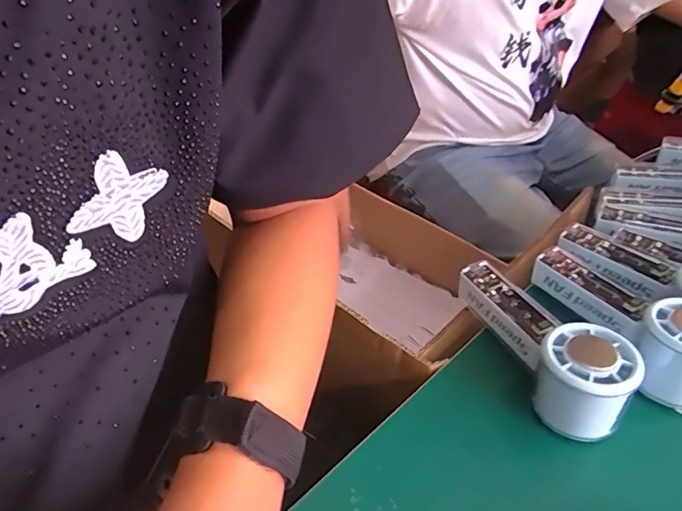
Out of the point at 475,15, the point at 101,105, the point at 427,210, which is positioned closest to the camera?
the point at 101,105

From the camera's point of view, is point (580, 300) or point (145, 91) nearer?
point (145, 91)

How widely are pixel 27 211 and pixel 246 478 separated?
0.14 m

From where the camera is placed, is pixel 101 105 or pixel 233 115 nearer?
pixel 101 105

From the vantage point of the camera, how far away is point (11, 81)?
133mm

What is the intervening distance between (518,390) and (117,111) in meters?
0.33

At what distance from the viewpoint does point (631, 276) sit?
40.3 cm

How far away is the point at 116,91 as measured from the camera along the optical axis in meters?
0.16

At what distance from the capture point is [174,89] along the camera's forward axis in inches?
6.81

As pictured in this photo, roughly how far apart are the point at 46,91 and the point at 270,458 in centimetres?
17.2

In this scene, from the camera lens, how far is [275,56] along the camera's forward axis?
0.677ft

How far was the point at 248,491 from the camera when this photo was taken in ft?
0.69

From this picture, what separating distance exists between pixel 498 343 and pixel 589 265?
0.11m

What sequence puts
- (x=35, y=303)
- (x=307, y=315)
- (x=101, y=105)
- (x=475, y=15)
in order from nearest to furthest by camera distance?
(x=101, y=105) < (x=35, y=303) < (x=307, y=315) < (x=475, y=15)

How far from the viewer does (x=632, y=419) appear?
1.126 feet

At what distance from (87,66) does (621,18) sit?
1013 millimetres

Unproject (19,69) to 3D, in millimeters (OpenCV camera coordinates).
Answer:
(-90, -52, 132)

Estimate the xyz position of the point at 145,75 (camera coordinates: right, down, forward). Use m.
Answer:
(-0.069, -0.063, 0.167)

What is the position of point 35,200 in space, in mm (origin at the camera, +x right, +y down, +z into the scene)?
(-99, -18, 153)

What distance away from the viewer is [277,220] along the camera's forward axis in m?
0.30

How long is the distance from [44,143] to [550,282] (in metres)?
0.39

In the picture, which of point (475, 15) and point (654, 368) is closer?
point (654, 368)

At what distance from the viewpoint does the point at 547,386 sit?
322mm
